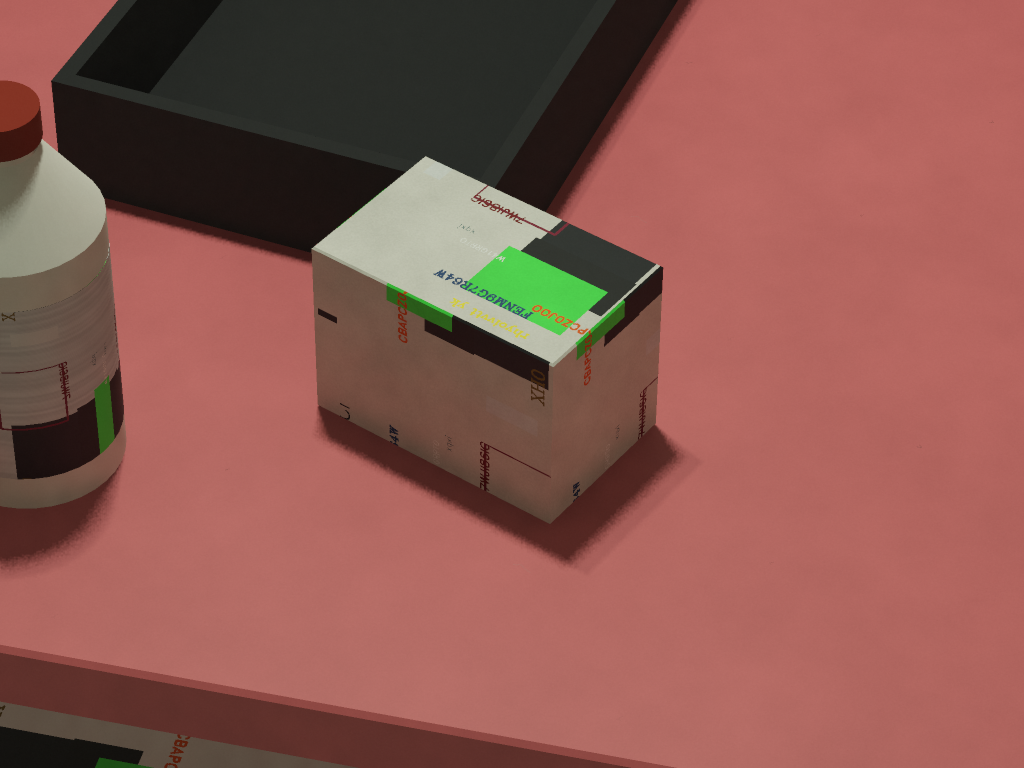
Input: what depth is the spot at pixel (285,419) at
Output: The camera sees the spot at pixel (285,419) at a depth of 1.34 meters.
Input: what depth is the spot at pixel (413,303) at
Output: The camera sees the spot at pixel (413,303) at a depth of 1.27 meters.
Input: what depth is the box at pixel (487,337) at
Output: The camera sees the box at pixel (487,337) at a depth of 1.26 meters.
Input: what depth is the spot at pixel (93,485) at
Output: The camera sees the spot at pixel (93,485) at a depth of 1.31 meters.
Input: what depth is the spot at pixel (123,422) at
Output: The camera sees the spot at pixel (123,422) at a depth of 1.32 meters.
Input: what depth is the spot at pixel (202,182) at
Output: The camera sees the spot at pixel (202,182) at a depth of 1.41 meters.
